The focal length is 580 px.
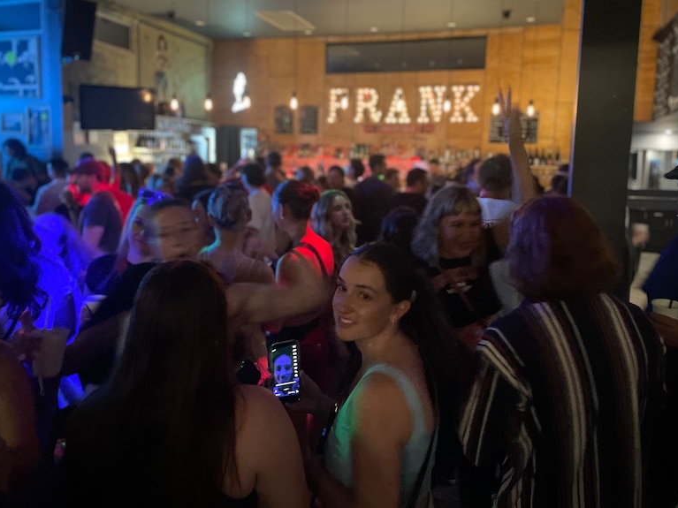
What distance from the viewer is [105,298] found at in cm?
203

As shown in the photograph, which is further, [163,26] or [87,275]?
[163,26]

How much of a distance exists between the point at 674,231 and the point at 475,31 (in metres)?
5.45

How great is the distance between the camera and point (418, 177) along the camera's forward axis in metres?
5.86

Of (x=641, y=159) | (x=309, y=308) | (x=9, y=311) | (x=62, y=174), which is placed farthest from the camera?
(x=641, y=159)

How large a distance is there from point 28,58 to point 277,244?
6777 millimetres

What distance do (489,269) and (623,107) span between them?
40.3 inches

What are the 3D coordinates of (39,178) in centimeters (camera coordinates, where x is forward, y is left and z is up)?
(702, 367, 93)

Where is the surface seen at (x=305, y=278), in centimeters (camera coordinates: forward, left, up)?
(254, 15, -11)

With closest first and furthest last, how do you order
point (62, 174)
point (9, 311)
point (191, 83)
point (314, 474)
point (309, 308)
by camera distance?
point (314, 474) < point (9, 311) < point (309, 308) < point (62, 174) < point (191, 83)

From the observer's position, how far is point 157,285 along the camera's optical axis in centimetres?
123

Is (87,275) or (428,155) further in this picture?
(428,155)

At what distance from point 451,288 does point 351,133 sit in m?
9.67

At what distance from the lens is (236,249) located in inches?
105

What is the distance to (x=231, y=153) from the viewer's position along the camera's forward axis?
39.6 ft

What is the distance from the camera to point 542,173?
1043 cm

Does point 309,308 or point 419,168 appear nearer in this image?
point 309,308

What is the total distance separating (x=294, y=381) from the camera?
1.65m

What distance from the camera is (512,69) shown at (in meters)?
10.6

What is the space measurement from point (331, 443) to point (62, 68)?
863 centimetres

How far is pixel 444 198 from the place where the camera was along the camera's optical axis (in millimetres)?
2479

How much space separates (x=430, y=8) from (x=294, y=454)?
9.21 m

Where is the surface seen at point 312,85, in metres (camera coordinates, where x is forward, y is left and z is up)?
(11.83, 0.55, 3.47)
